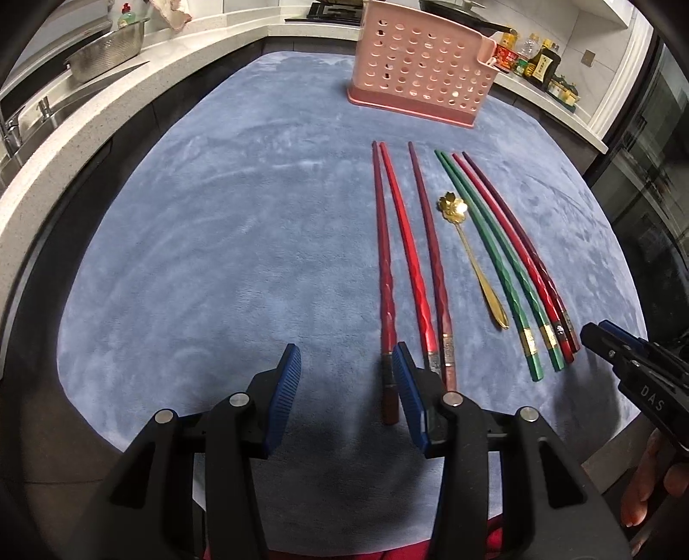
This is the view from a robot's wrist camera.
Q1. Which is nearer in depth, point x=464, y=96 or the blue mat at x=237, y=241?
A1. the blue mat at x=237, y=241

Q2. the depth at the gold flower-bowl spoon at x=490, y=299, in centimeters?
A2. 16.8 centimeters

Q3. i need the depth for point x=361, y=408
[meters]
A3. 0.129 meters

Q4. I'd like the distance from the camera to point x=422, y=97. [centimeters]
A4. 26.8 centimeters

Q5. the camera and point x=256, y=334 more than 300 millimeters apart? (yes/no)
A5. no

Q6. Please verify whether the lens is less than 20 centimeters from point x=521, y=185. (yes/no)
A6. no

